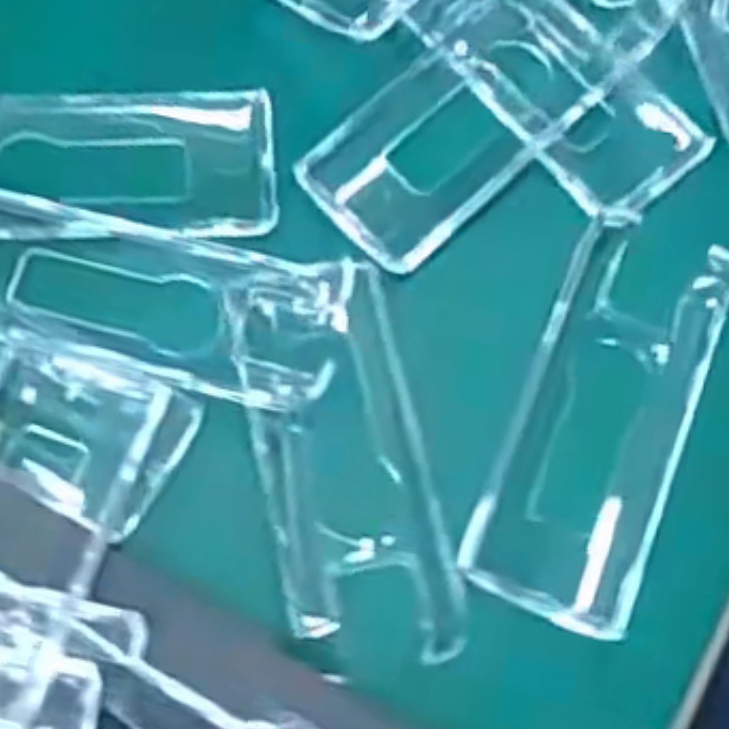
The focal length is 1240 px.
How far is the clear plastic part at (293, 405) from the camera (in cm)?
31.6
